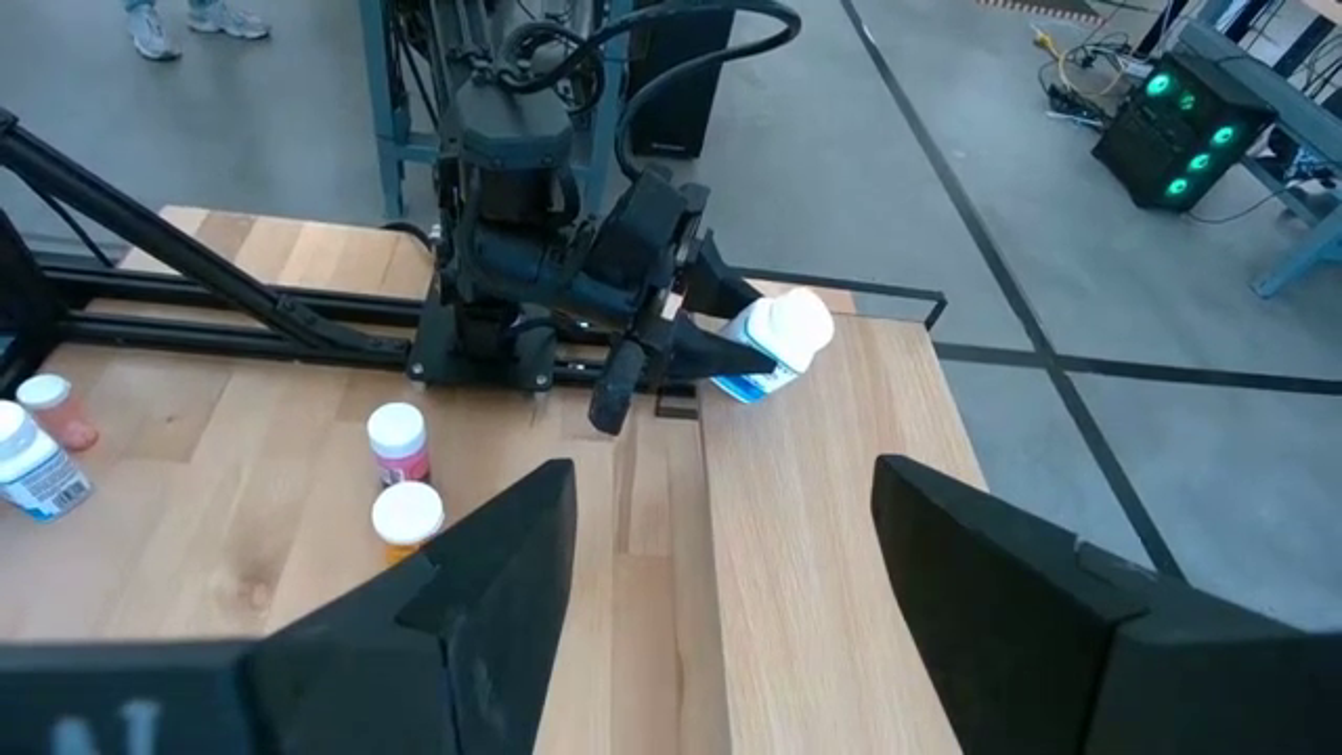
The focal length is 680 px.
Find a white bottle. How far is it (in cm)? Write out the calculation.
Location: (785, 326)
Endpoints: (742, 311), (798, 376)
Span in pixels = √((798 - 742)² + (376 - 311)²) = 86 px
Real span ≈ 5.6 cm
Depth = focal length × real span / span in pixels = 680 × 5.6 / 86 = 44.3 cm
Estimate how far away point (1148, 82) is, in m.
2.334
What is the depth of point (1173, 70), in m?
2.237
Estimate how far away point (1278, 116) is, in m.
2.053
